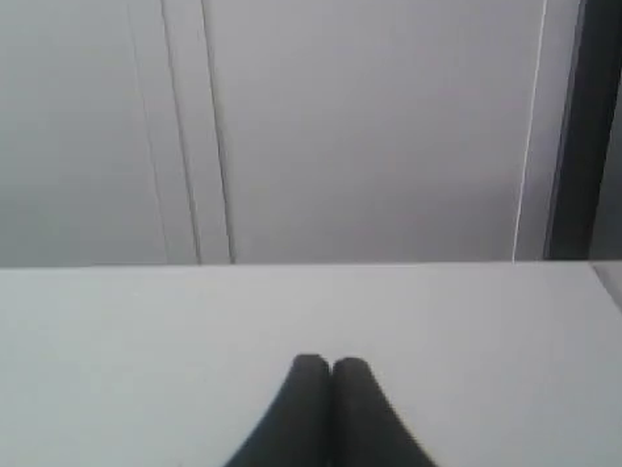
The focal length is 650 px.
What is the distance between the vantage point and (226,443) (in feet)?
1.688

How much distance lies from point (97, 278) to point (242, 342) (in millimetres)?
221

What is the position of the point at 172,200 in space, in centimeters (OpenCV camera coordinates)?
(-19.7, -4.7, 93.4)

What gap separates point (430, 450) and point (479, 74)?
517 mm

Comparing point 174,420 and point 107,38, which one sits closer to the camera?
point 174,420

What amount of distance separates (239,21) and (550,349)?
53.7 centimetres

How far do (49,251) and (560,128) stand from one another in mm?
755

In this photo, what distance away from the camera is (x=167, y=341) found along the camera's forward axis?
0.636 meters

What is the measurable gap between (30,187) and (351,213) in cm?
46.1

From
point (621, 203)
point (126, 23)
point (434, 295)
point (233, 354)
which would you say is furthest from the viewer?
point (621, 203)

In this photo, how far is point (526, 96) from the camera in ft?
2.750

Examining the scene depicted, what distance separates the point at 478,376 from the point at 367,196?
39.5 centimetres

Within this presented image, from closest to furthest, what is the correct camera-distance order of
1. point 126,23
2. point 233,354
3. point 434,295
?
point 233,354 → point 434,295 → point 126,23

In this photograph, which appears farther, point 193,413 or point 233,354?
point 233,354

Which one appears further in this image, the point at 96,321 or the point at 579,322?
the point at 96,321

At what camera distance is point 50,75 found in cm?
87.2

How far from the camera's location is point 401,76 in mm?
840

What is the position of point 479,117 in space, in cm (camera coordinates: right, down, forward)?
(22.3, -15.4, 85.4)

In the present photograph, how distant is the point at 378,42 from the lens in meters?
0.823

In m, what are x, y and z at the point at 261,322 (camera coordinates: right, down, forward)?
(-0.050, 0.090, 0.652)

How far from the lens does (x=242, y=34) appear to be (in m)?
0.830

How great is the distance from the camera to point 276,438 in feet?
0.277

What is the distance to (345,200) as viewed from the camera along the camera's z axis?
91.4 cm
